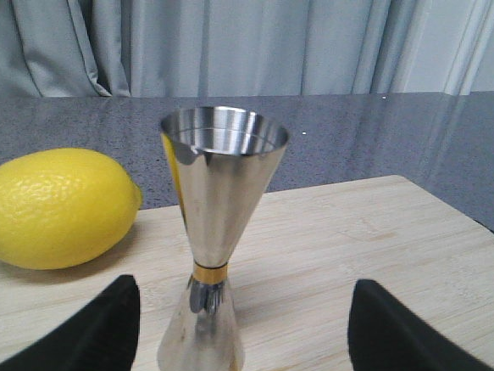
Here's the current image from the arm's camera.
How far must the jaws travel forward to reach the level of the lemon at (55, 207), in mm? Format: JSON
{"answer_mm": 97}
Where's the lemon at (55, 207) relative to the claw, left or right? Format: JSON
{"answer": "left"}
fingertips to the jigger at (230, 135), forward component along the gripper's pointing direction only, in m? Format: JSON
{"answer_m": 0.062}
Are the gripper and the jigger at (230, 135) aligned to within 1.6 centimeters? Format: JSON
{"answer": false}
